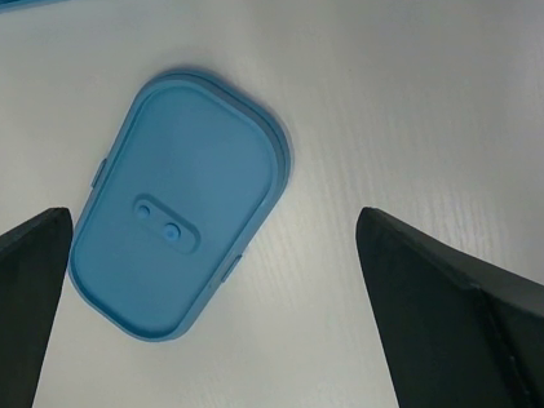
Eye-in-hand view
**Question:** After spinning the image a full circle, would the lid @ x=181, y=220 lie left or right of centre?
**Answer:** left

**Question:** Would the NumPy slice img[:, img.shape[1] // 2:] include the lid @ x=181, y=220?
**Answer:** no

